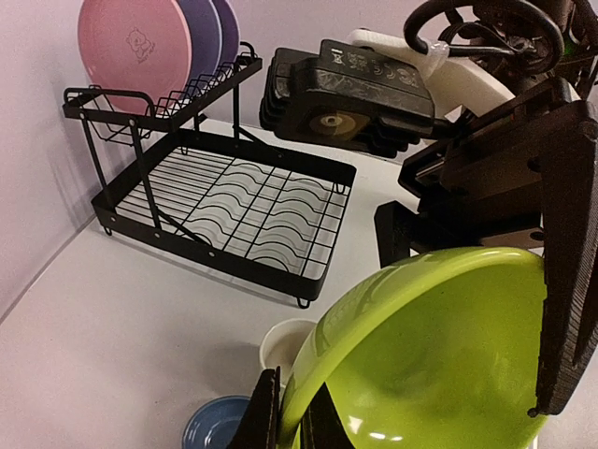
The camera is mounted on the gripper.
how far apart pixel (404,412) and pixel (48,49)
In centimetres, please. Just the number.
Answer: 60.5
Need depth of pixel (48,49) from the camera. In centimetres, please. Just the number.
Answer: 35.1
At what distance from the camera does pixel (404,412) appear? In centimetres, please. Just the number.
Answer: 11.1
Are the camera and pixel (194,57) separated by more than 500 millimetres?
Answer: no
